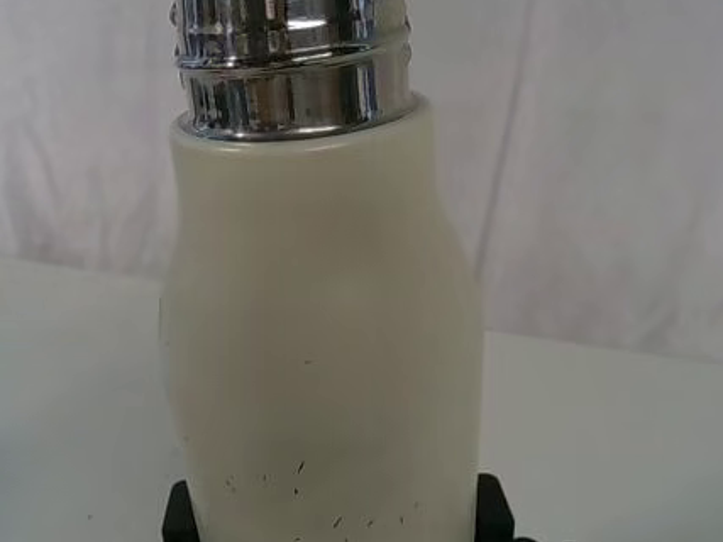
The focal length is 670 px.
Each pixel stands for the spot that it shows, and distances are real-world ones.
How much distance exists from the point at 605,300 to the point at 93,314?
1.179 feet

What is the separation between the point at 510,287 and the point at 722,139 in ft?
0.521

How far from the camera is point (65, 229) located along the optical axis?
0.591m

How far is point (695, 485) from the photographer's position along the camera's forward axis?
0.315 m

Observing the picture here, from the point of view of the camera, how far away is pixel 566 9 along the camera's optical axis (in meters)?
0.403

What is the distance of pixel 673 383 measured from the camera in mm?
388

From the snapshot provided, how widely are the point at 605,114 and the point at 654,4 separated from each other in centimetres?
6.5

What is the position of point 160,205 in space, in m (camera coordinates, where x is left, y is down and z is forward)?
(0.169, -0.055, 0.548)

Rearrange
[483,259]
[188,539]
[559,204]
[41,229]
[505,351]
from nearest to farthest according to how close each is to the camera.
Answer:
[188,539], [505,351], [559,204], [483,259], [41,229]

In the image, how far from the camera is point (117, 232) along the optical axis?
57.4 cm

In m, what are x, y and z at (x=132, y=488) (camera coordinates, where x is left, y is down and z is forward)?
(0.110, 0.105, 0.310)

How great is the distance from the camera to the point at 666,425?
1.160 feet

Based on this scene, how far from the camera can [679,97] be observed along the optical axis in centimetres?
40.8

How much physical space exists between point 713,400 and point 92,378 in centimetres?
35.4

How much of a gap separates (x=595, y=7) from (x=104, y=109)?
36.7cm

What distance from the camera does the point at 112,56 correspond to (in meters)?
0.505

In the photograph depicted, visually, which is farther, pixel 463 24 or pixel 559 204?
pixel 559 204

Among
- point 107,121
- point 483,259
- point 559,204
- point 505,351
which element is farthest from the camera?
point 107,121

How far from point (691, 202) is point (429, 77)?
182 mm

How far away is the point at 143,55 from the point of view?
19.56 inches

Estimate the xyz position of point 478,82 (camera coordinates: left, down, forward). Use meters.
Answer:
(-0.074, -0.120, 0.432)

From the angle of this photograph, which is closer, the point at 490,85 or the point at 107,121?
the point at 490,85

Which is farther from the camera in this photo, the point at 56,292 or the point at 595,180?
the point at 56,292
